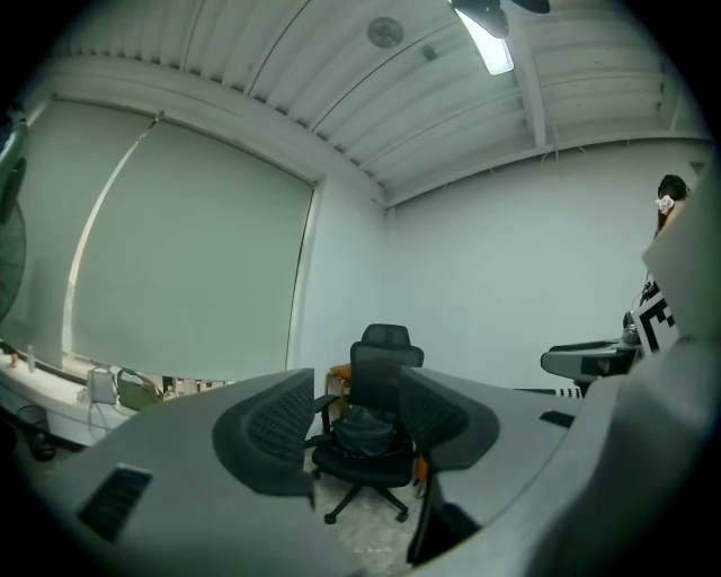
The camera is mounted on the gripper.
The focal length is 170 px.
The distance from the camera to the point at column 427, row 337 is 1.74 metres.
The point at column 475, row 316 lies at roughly 1.46 metres from the camera.
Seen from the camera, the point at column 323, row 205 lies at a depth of 1.57 metres.
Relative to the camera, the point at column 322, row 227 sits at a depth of 1.54 metres.
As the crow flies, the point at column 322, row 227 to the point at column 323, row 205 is 0.24 metres.
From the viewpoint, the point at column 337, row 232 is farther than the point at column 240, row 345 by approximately 0.54 metres.
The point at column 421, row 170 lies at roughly 1.84 metres from the camera.
